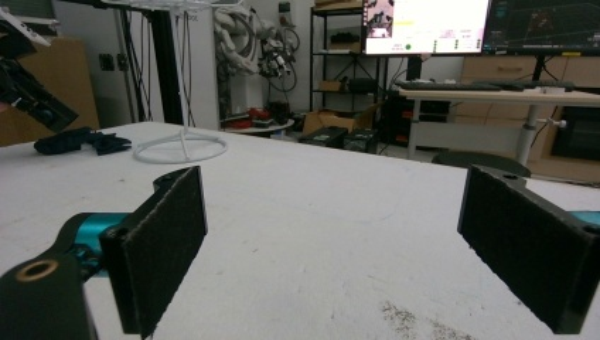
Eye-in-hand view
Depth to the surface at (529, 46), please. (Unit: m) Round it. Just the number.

1.5

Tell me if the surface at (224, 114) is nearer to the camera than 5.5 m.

yes

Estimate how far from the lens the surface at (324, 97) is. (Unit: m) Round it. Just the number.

3.3

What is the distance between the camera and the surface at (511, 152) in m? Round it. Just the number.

1.7

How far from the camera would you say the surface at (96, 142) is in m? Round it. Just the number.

0.5

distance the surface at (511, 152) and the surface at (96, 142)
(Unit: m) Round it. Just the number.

1.9

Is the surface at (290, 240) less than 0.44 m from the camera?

yes

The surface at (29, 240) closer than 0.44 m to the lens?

yes

